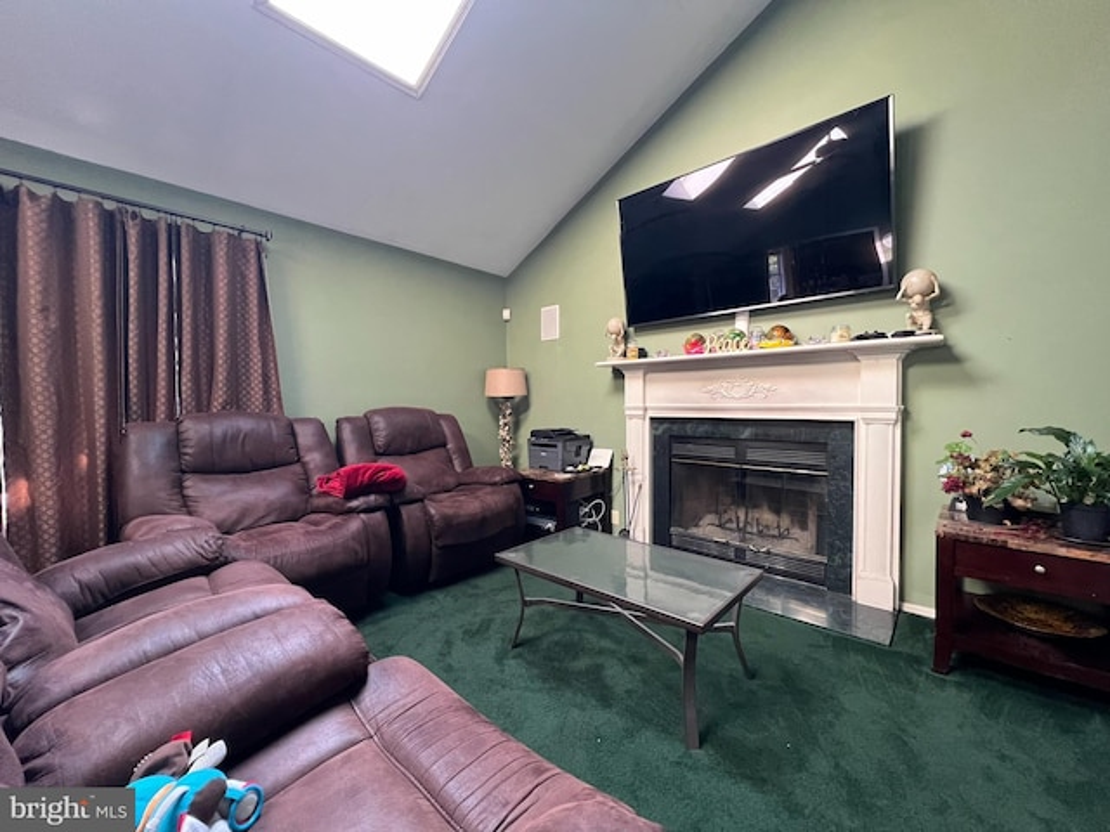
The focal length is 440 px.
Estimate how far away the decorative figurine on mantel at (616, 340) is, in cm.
307.1
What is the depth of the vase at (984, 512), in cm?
168.8
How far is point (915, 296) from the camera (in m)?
1.989
